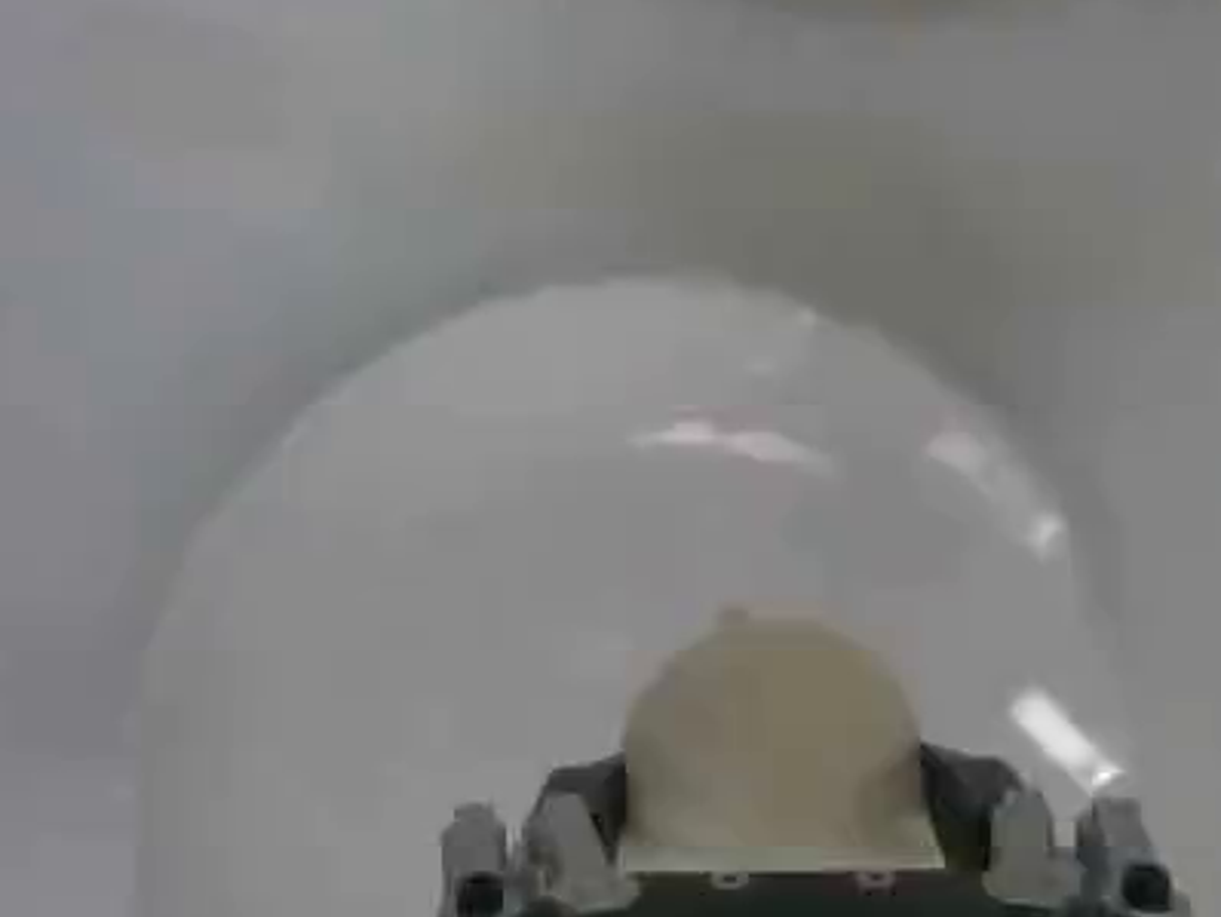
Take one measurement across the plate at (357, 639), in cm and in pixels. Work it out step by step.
Actual size: about 28.6 cm
Edges: (146, 823), (1014, 457)
Size in pixels = sqrt((1014 - 146)^2 + (823 - 457)^2) = 942 px
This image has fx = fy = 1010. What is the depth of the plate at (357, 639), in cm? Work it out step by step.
Depth = focal length * actual size / size in pixels = 1010 * 28.6 / 942 = 30.7 cm
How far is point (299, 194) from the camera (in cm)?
30.1
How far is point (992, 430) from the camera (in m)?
0.329
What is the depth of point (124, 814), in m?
0.287
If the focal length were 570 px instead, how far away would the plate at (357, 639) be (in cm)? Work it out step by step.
Depth = focal length * actual size / size in pixels = 570 * 28.6 / 942 = 17.3 cm
